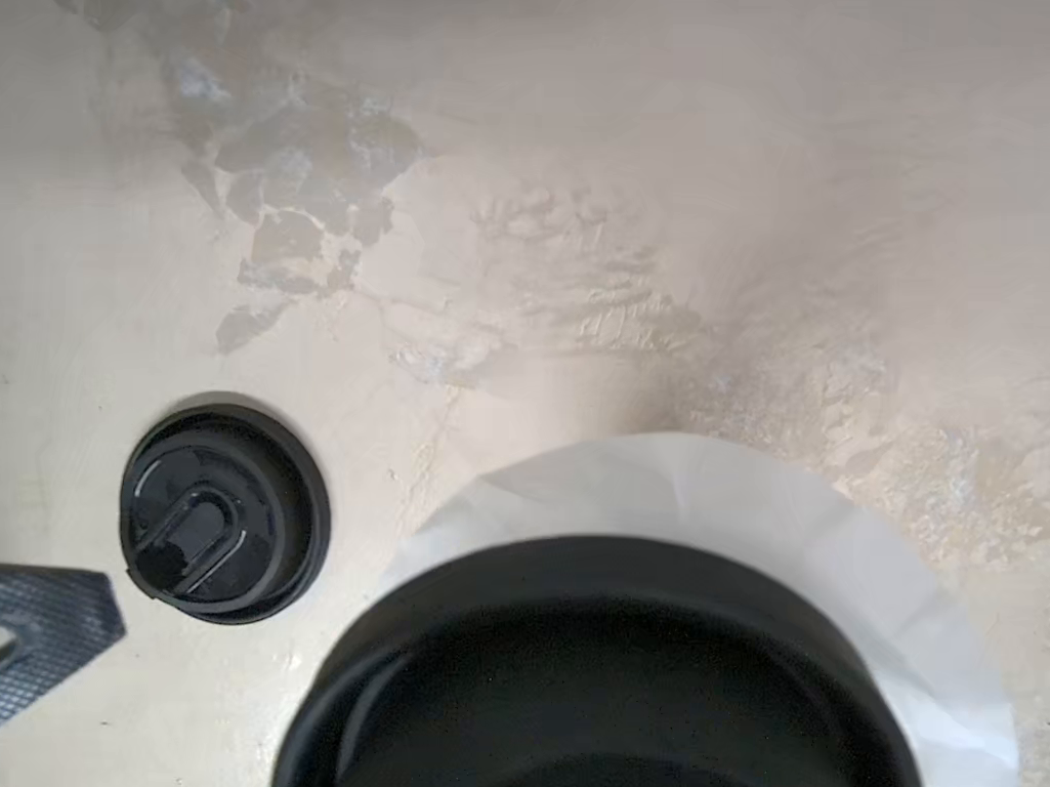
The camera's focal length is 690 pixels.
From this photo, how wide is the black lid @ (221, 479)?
0.083 metres
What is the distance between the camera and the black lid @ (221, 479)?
0.284 metres
